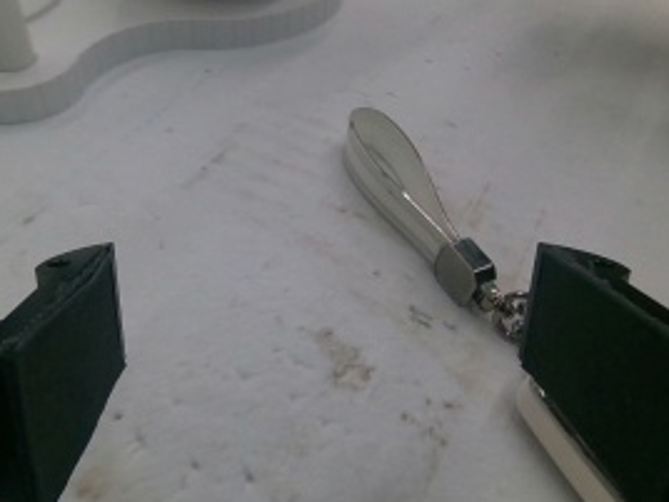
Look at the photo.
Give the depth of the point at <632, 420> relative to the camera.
Roughly 0.081 m
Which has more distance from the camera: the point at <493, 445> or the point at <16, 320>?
The point at <493, 445>
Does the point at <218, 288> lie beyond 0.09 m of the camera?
Yes
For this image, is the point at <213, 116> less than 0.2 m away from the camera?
No
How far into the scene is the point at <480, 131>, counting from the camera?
Roughly 0.253 m
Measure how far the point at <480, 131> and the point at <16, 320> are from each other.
Roughly 0.222 m
